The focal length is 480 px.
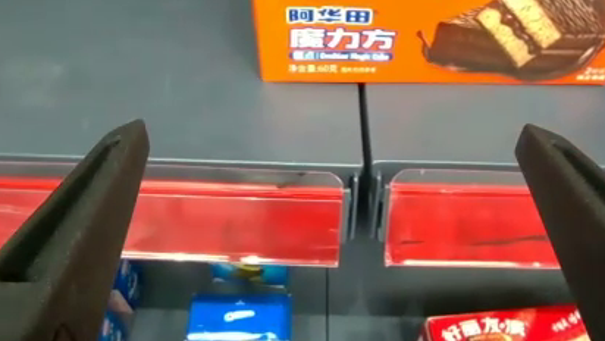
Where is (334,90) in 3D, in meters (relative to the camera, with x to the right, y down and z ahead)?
(0.016, -0.041, 0.247)

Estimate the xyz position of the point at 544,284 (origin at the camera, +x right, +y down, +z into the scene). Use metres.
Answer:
(0.310, 0.146, 0.623)

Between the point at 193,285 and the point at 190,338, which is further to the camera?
the point at 193,285

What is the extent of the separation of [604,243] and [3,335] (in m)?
0.100

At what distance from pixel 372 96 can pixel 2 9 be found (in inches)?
9.11

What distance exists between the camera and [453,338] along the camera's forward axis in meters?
0.482

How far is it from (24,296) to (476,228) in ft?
0.615

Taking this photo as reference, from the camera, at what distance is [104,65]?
25.8cm

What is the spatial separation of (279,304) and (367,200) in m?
0.281

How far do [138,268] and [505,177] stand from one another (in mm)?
525

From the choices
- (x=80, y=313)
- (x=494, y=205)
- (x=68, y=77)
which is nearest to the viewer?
(x=80, y=313)

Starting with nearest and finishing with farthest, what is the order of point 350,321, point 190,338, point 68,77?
point 68,77, point 190,338, point 350,321

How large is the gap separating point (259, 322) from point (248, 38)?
0.972 ft

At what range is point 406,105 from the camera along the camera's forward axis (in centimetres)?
24.0

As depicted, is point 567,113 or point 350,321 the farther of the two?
point 350,321

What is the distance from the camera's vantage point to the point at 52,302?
2.91 inches

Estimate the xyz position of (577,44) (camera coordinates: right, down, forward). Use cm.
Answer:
(13.0, -6.0, 22.5)

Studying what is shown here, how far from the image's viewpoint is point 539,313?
1.612ft

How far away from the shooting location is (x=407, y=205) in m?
0.214

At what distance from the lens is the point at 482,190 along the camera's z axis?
208mm

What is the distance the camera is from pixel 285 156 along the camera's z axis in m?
0.221

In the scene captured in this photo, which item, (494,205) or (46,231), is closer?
(46,231)

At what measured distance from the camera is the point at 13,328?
6.7 cm
